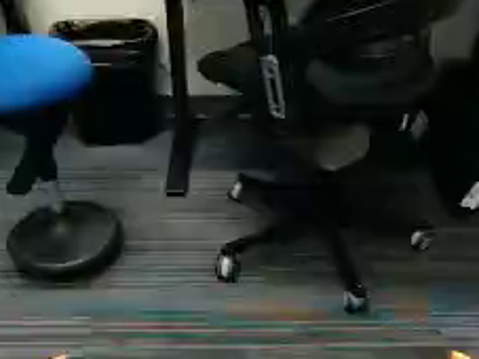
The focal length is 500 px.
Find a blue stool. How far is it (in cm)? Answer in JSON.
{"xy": [17, 83], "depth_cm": 104.4}
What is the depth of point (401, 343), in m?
1.283
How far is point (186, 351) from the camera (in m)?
1.257
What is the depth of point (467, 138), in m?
1.742
